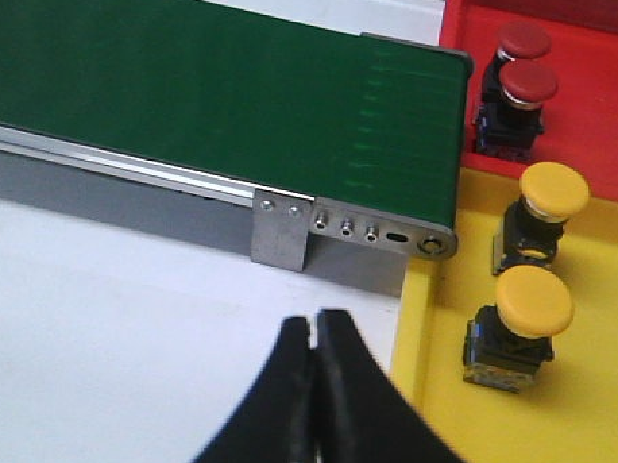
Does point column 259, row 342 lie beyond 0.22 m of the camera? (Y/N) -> Y.
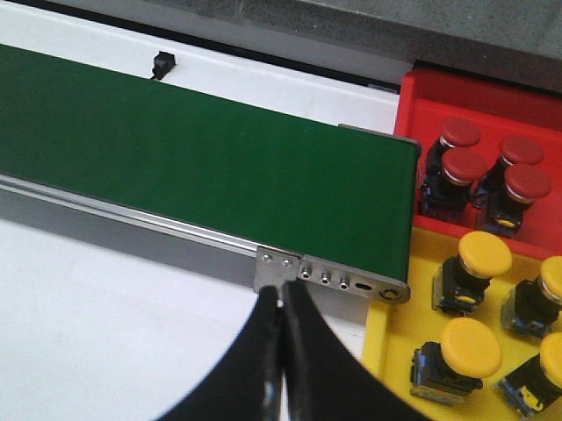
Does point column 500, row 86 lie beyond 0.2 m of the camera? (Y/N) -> Y.
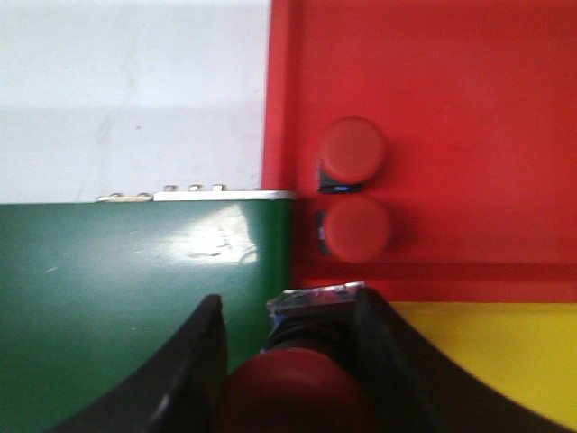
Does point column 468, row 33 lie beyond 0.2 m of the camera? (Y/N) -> Y.
